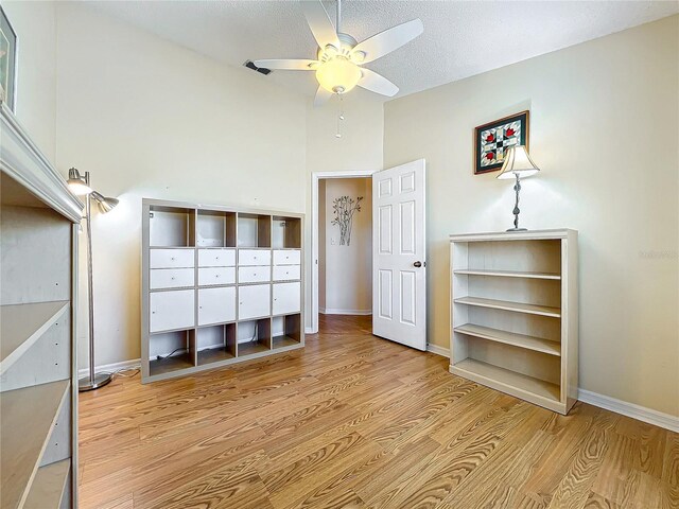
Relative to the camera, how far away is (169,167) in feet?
8.82

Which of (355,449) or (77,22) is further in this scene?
(77,22)

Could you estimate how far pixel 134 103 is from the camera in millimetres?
2518

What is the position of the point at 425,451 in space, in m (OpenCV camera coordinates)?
(0.45, 1.02, 1.55)

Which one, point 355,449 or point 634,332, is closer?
point 355,449

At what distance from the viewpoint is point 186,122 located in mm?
2783

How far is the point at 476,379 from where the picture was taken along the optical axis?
2.34 m

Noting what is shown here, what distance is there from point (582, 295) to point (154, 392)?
3.16 metres

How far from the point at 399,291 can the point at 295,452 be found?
1975mm

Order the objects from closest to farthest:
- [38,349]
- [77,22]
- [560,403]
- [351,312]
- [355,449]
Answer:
[38,349] < [355,449] < [560,403] < [77,22] < [351,312]

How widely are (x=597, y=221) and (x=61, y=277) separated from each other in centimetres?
298

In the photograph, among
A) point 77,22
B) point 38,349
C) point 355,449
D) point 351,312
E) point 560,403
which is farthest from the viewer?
point 351,312

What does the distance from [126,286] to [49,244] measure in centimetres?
175

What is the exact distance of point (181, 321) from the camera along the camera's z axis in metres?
2.37

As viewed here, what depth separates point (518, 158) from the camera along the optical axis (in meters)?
2.18

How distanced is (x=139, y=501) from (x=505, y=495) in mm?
1542

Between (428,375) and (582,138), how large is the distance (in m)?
2.14

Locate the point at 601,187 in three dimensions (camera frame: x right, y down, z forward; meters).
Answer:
(1.83, -0.47, 2.08)

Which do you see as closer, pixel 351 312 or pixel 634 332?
pixel 634 332

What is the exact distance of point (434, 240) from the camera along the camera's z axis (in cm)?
304

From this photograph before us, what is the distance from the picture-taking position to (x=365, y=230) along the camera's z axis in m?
4.98

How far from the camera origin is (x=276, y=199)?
341 centimetres

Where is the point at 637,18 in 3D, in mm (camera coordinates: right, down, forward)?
(1926, -1528, 1921)
